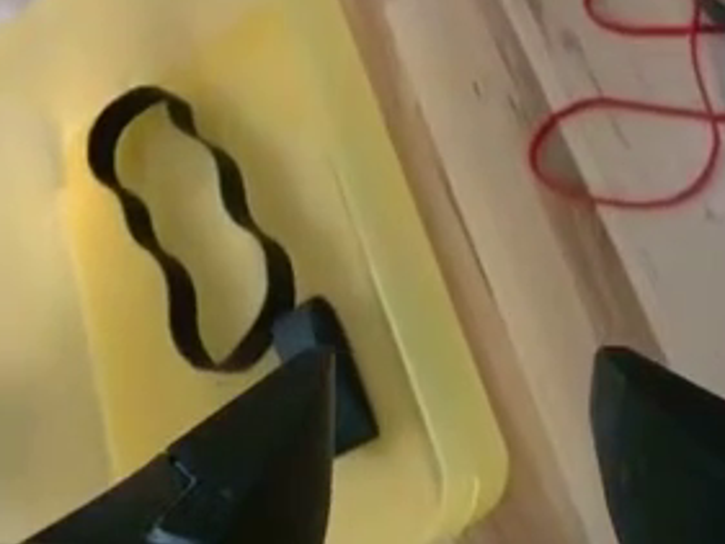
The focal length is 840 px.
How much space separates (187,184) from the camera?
36.9 centimetres

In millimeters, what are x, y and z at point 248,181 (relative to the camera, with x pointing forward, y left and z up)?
(350, 47, 38)

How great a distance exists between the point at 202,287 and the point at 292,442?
280 millimetres

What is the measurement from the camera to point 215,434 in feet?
0.26

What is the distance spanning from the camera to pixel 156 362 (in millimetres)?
357

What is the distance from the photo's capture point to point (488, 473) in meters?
0.26

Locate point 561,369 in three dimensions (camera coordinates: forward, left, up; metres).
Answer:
(0.267, -0.064, -0.031)

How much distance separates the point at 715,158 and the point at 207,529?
23.2 centimetres

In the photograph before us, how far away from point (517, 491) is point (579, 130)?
121 mm

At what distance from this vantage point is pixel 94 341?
1.242ft

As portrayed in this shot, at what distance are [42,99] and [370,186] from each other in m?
0.20

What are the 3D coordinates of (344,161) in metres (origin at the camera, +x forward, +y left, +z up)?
(0.259, 0.005, 0.034)

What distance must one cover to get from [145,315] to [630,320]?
20.7 cm

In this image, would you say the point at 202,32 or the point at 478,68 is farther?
the point at 202,32

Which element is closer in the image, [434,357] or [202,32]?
[434,357]

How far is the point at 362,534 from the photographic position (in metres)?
0.29

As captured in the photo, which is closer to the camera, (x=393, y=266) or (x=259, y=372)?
(x=393, y=266)

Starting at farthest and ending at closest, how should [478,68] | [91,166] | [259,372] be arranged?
[91,166], [259,372], [478,68]

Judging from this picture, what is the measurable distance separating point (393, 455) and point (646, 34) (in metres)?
0.17

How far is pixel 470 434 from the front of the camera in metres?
0.26

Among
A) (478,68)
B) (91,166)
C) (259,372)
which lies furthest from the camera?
(91,166)

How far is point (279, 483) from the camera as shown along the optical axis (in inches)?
2.93

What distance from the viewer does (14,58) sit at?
0.37 meters
